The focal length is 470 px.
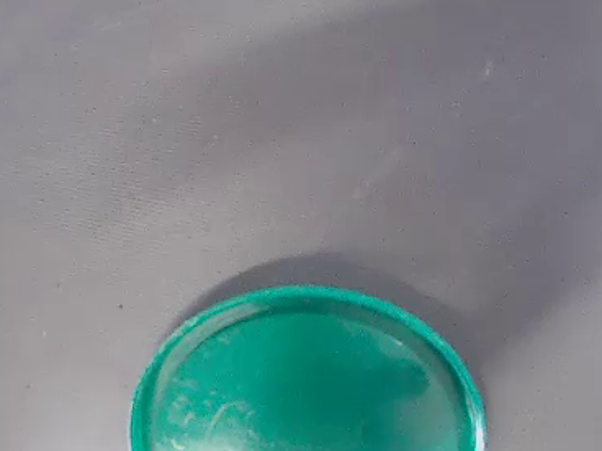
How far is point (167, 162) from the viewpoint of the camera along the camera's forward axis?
0.335 feet

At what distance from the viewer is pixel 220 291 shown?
3.99 inches

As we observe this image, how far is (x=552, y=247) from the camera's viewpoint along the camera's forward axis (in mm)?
102

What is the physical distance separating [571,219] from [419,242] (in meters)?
0.044

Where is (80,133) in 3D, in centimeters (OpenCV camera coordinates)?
(-5.8, -2.6, 10.2)

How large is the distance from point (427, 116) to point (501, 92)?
0.023 m

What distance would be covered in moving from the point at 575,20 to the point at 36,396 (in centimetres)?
20.3

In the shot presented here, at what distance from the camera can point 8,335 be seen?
101mm

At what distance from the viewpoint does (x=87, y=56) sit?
0.103 meters

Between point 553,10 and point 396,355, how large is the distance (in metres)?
0.115

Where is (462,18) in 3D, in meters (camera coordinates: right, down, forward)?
(0.041, -0.057, 0.103)

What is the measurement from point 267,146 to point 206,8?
0.044m

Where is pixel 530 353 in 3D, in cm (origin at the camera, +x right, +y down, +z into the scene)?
(5.8, 3.2, 10.1)

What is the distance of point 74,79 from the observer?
0.103 meters

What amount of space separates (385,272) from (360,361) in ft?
0.068

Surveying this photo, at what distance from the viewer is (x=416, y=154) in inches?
4.04

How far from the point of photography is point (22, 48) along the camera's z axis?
4.05 inches

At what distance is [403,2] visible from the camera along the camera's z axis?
0.103 metres
